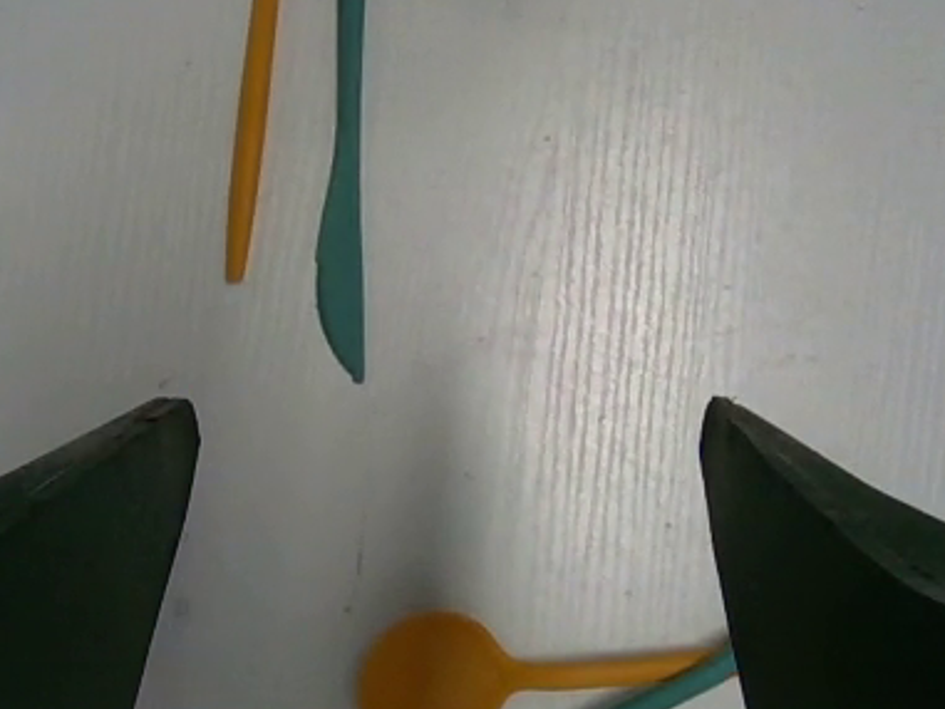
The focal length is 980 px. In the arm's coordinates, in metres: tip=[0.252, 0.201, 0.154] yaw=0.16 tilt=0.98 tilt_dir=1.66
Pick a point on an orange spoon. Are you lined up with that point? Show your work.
Orange spoon: pixel (440, 678)
Going straight down, the gripper lands at: (417, 417)
Error right in the picture ≈ 0.007 m
Error up in the picture ≈ -0.073 m
Picture right, in the arm's axes = (cos(yaw), sin(yaw)) = (cos(0.16), sin(0.16)) = (0.987, 0.159)
Picture up, in the arm's axes = (-sin(yaw), cos(yaw)) = (-0.159, 0.987)
Move = error right * picture right + error up * picture up = 0.007 * (0.987, 0.159) + (-0.073) * (-0.159, 0.987) = (0.019, -0.071) m
Goal = tip + move = (0.252, 0.201) + (0.019, -0.071) = (0.271, 0.130) m
Distance to move = sqrt(0.019^2 + (-0.071)^2) = 0.073 m
Lined up (within 0.02 m)? 0.073 >= 0.02, so no
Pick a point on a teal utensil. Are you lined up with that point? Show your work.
Teal utensil: pixel (341, 249)
Going straight down, the gripper lands at: (417, 417)
Error right in the picture ≈ -0.023 m
Error up in the picture ≈ 0.050 m
Picture right, in the arm's axes = (cos(yaw), sin(yaw)) = (cos(0.16), sin(0.16)) = (0.987, 0.159)
Picture up, in the arm's axes = (-sin(yaw), cos(yaw)) = (-0.159, 0.987)
Move = error right * picture right + error up * picture up = -0.023 * (0.987, 0.159) + 0.050 * (-0.159, 0.987) = (-0.031, 0.046) m
Goal = tip + move = (0.252, 0.201) + (-0.031, 0.046) = (0.221, 0.247) m
Distance to move = sqrt((-0.031)^2 + 0.046^2) = 0.055 m
Lined up (within 0.02 m)? 0.055 >= 0.02, so no
